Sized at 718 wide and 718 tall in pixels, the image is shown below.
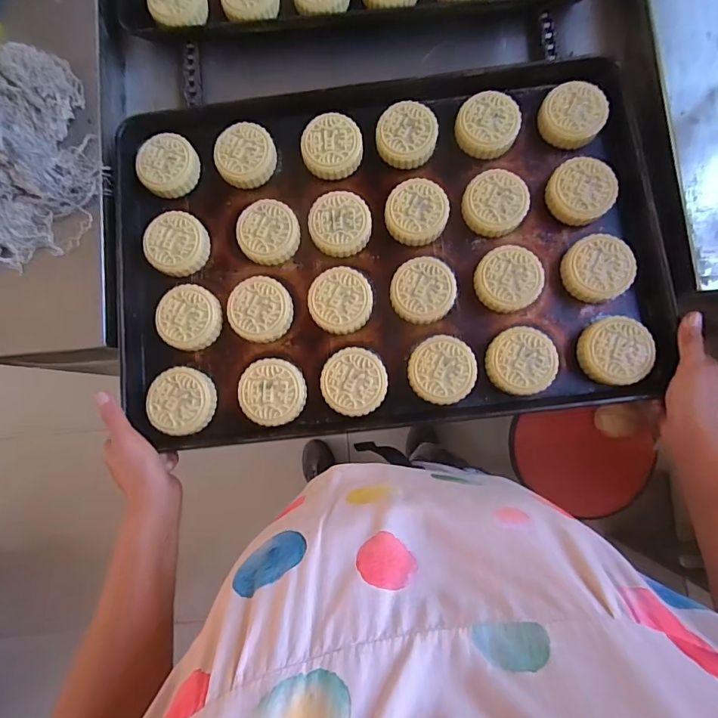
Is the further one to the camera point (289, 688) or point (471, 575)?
point (471, 575)

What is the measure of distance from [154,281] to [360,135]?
0.297 m

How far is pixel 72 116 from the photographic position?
1.670ft

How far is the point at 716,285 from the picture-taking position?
452 mm

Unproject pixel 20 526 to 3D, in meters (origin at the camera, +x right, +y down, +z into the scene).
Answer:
(-1.137, 0.562, 1.444)

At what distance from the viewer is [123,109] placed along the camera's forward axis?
56.7 centimetres

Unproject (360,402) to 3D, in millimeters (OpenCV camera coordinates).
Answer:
(1, 46, 454)

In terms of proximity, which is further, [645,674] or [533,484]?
[533,484]

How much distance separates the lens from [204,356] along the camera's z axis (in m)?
0.493

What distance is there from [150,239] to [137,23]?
0.294m

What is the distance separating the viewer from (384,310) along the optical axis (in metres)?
0.494

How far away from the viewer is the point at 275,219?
1.604 ft

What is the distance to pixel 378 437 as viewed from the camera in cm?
134.8

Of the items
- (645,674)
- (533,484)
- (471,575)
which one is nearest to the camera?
(645,674)

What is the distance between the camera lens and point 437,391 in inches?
17.78

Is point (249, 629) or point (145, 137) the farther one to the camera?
point (145, 137)

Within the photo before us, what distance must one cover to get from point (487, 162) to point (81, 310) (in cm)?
54.0

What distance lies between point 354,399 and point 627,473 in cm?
67.5

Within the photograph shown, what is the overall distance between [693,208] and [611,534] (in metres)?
1.245

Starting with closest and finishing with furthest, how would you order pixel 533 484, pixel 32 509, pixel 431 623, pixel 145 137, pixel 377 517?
pixel 431 623
pixel 377 517
pixel 145 137
pixel 533 484
pixel 32 509

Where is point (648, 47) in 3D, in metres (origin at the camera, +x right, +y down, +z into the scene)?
(0.331, -0.356, 0.492)

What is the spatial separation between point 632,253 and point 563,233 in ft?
0.245

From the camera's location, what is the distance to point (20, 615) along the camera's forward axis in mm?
1430
